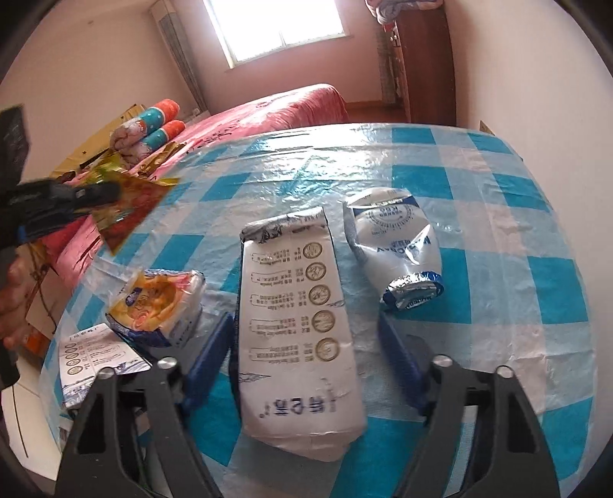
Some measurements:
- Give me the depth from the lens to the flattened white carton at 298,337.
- approximately 10.1 centimetres
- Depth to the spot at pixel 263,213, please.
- approximately 21.9 centimetres
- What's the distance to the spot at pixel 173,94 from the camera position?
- approximately 217.1 centimetres
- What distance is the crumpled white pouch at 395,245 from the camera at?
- approximately 13.0 centimetres
